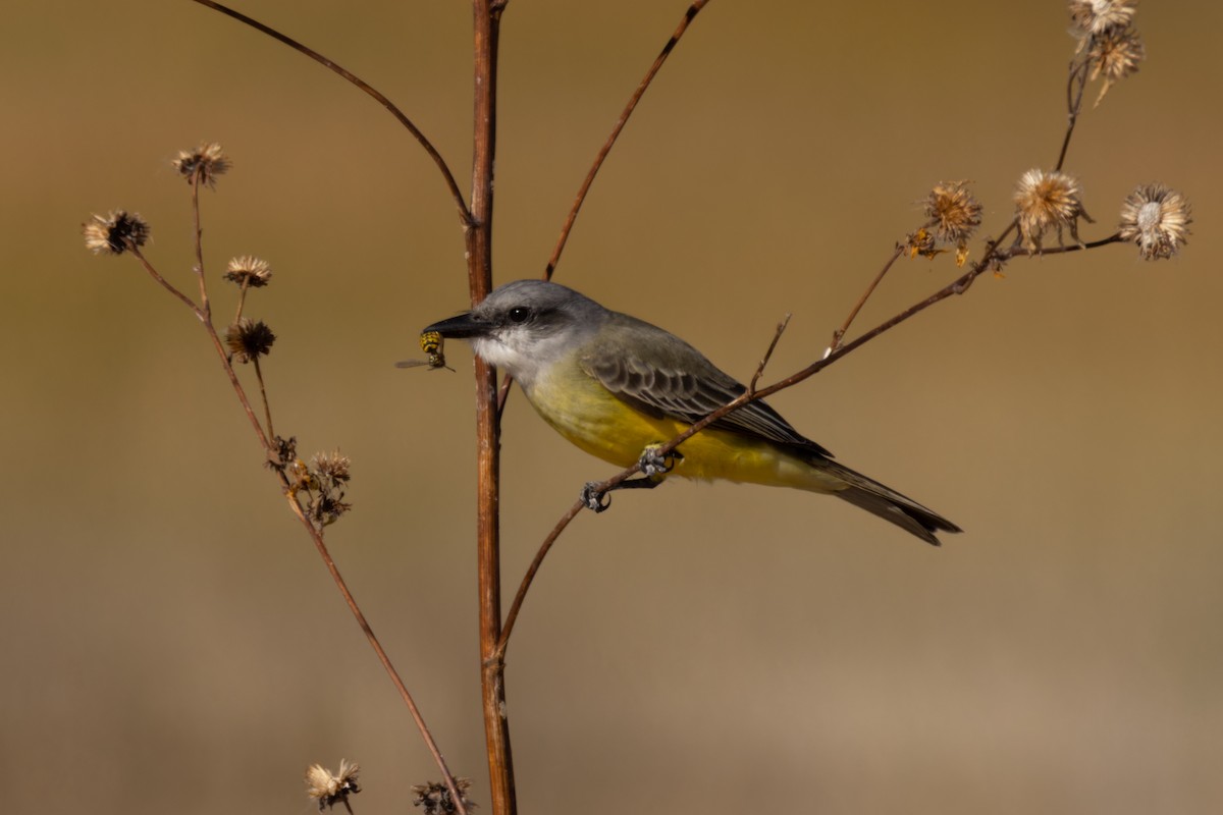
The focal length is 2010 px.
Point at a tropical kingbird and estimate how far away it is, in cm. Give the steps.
Location: (655, 397)
Edges: (442, 320), (956, 529)
Size in the image = √((956 - 442)² + (529 - 320)²) = 555 px
True size ≈ 20.3 cm
Depth = focal length × true size / size in the image = 2010 × 20.3 / 555 = 73.5 cm
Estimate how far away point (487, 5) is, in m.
0.498
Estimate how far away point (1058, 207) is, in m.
0.471
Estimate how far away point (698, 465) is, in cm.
74.3
